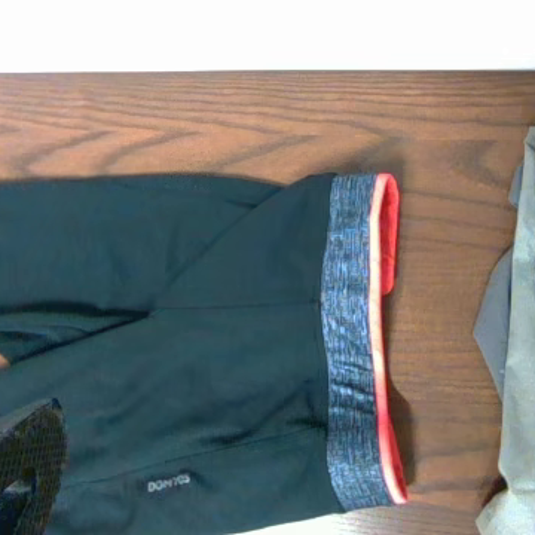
how far ahead of the gripper tips is the black garment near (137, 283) along its axis
[inches] Reply in plain English.
Along where the gripper points, the separation between its tips and the black garment is 12.4 in.
sideways offset the black garment vs gripper
[inches] Reply in plain English.
The side-to-side move that centers the gripper on the black garment is 6.0 in to the left.
